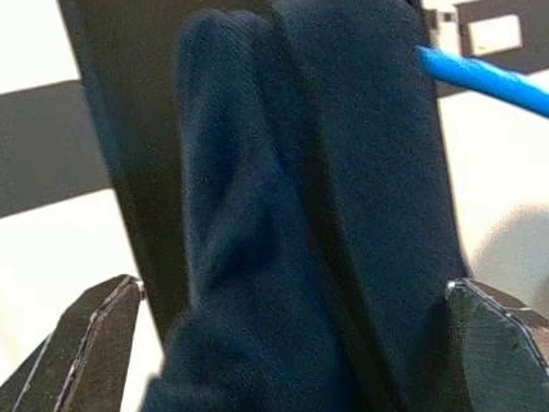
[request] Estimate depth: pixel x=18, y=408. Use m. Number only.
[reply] 0.070
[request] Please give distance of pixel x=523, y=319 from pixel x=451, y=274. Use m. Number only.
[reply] 0.025
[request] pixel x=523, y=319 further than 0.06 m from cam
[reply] yes
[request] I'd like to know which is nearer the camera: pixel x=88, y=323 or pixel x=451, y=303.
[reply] pixel x=88, y=323
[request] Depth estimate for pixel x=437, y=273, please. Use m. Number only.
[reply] 0.111
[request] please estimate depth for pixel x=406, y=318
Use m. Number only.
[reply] 0.105
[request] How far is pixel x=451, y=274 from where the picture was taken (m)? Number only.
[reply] 0.111
